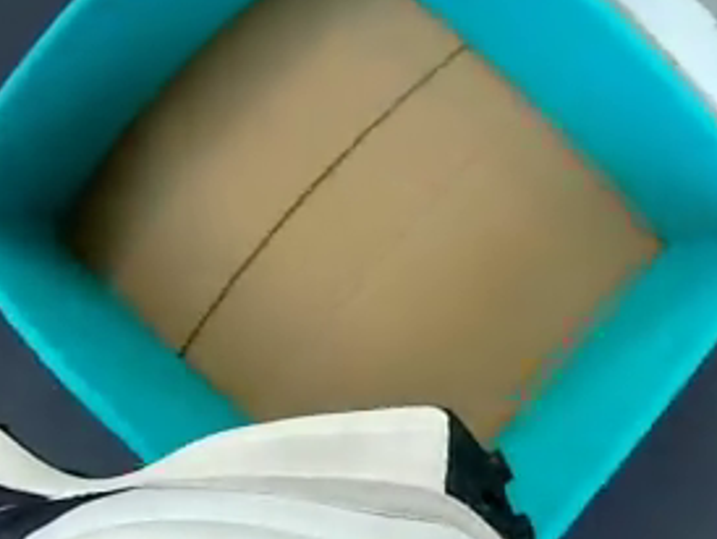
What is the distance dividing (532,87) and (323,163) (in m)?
0.146

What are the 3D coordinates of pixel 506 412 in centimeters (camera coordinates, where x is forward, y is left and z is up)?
(35.8, -10.1, -9.8)

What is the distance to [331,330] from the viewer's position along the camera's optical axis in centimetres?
36.5

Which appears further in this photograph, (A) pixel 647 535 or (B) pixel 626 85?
(A) pixel 647 535

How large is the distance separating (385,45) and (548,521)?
32.3cm

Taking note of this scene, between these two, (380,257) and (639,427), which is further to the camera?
(380,257)

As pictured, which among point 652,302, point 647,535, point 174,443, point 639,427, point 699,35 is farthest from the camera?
point 699,35

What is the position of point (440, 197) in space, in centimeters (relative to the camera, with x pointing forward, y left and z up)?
(36.7, -5.3, 4.8)

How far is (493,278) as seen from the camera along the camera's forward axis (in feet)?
1.193

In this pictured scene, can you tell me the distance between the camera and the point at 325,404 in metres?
0.361

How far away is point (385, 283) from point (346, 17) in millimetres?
197

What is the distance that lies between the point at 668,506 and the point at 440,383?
0.219 m

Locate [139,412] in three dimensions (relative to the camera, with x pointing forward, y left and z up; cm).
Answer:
(25.0, 11.0, -5.9)

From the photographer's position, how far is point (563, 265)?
1.190ft

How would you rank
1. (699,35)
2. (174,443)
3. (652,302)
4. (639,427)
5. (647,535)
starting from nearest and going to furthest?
(639,427)
(174,443)
(652,302)
(647,535)
(699,35)

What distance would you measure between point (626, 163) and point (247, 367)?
281mm

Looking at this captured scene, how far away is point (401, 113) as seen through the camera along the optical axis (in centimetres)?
37.1

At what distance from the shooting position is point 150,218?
0.373m

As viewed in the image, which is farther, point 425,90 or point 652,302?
point 425,90

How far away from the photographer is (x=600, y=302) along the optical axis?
360 millimetres

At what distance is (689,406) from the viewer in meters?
0.364

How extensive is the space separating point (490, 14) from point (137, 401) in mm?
291

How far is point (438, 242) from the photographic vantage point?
1.200 feet
